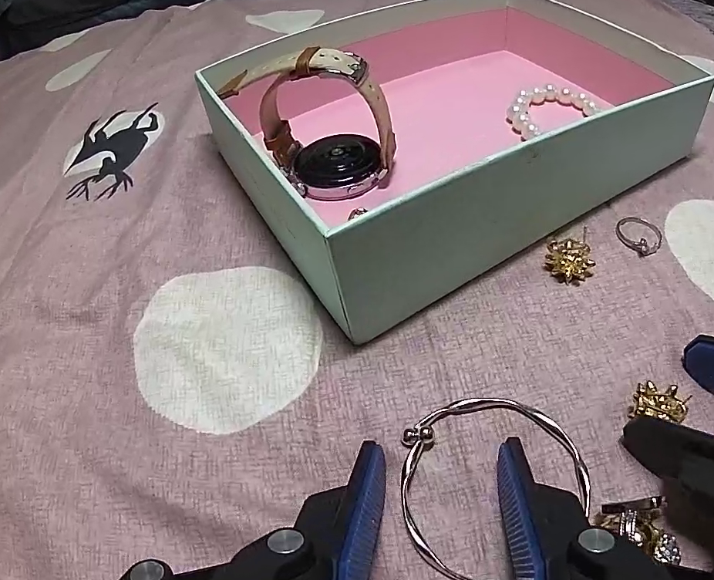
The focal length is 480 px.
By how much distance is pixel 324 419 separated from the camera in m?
0.13

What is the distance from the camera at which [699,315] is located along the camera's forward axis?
134 mm

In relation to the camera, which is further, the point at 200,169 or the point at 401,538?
the point at 200,169

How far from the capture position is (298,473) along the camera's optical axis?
0.390 feet

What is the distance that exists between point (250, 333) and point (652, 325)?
13.4cm

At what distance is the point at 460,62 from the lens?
0.884 feet

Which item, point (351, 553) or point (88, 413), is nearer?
point (351, 553)

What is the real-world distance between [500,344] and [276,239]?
3.71 inches

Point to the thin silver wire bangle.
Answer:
(494, 492)

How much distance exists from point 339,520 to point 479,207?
94 millimetres

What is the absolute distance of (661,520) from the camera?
9.5 cm

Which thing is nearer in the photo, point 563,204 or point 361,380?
point 361,380

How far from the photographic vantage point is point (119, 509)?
111 millimetres

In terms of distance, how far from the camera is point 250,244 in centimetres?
18.3

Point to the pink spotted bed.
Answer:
[20,276]

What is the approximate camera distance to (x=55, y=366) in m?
0.15

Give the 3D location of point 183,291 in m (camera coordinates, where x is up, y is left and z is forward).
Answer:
(0.000, 0.064, 0.166)

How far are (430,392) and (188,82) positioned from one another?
10.69 inches

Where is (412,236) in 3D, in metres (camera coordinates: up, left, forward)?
(0.015, -0.015, 0.127)
